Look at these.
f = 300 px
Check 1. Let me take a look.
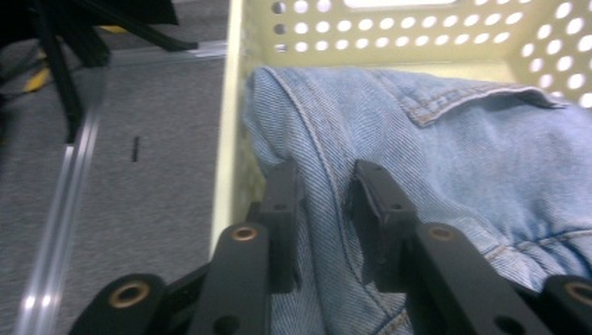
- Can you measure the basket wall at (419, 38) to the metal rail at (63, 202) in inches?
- Roughly 43.2in.
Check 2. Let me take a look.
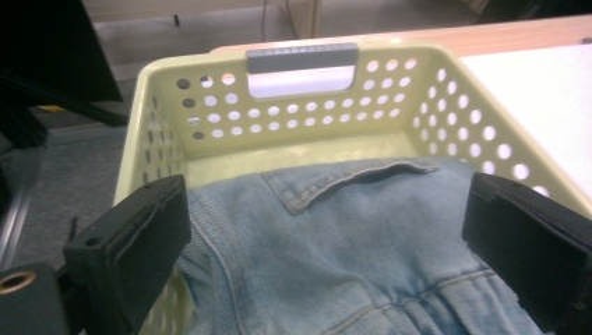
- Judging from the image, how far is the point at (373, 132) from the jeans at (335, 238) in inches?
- Just about 5.5in.
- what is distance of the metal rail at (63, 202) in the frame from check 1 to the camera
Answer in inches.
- The camera is 36.7in from the metal rail at (63, 202) in the frame from check 1.
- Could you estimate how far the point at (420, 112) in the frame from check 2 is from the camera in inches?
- It's about 9.7in away.
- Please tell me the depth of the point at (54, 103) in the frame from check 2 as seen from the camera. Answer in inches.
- It's 39.5in away.
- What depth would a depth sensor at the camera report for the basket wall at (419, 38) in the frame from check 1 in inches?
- Depth: 8.7in.
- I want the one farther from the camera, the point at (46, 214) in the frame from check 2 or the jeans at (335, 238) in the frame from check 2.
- The point at (46, 214) in the frame from check 2 is the more distant one.
